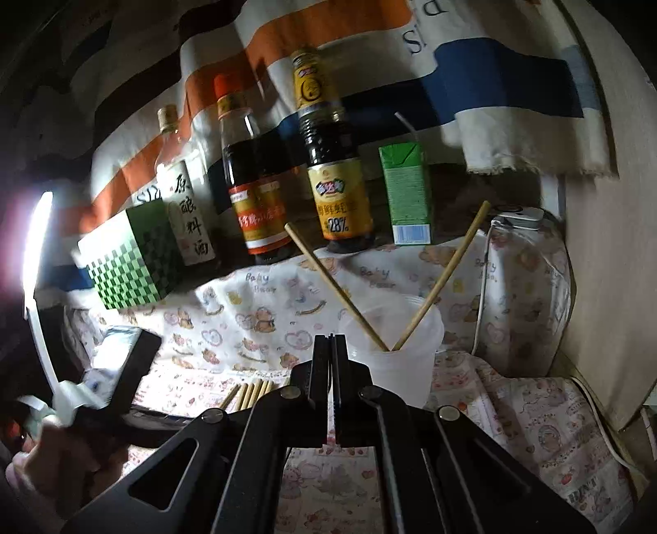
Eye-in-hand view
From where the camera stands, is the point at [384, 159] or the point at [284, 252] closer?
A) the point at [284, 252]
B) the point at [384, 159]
B
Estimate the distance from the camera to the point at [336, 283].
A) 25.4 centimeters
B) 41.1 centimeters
A
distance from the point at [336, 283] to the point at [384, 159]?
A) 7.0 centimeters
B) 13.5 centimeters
B
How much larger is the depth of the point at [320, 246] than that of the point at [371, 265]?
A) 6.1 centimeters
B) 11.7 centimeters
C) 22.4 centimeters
A
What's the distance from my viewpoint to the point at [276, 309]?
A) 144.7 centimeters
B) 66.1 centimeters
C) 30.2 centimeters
C
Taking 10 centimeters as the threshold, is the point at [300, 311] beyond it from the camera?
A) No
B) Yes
B
